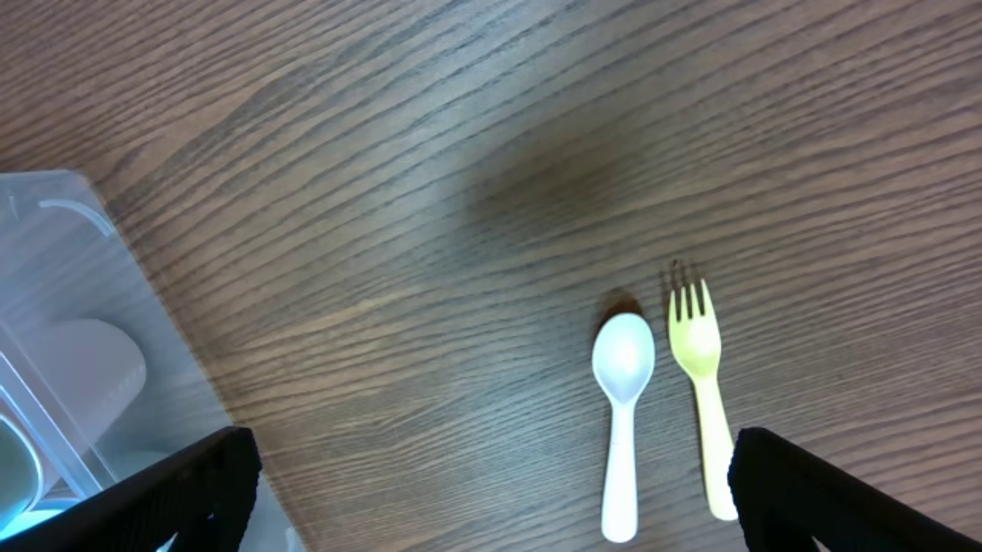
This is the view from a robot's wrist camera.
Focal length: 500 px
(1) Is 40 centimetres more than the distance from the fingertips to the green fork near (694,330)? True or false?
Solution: True
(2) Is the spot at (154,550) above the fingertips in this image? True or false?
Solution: False
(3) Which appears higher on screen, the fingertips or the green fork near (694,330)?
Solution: The green fork near (694,330)
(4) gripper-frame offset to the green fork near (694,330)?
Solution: 10.7 centimetres to the right, 6.3 centimetres down, 15.2 centimetres forward
